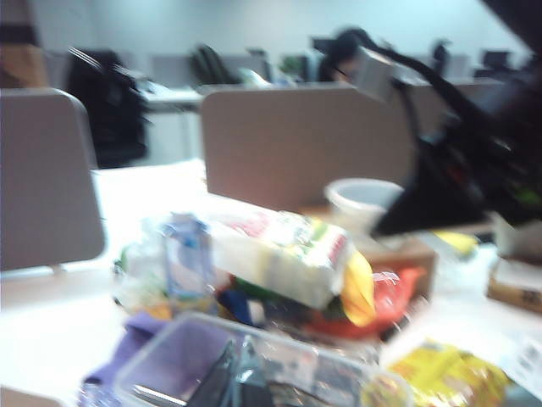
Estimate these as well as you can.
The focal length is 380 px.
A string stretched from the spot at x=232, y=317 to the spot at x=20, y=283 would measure 452 millimeters.
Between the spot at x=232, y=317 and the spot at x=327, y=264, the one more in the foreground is the spot at x=327, y=264.
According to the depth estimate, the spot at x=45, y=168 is 683 millimeters from the camera.
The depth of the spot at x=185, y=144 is 3753 millimeters.
